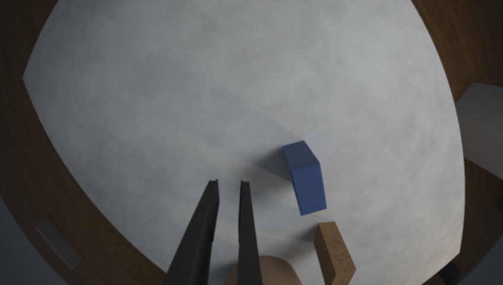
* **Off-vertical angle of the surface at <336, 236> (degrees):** 0 degrees
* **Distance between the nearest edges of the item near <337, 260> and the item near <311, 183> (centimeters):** 8.8 centimetres
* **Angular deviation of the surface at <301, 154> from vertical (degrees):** 0 degrees
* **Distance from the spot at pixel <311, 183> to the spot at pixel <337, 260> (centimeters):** 12.9 centimetres
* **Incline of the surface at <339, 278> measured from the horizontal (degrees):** 0 degrees
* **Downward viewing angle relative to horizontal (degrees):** 73 degrees
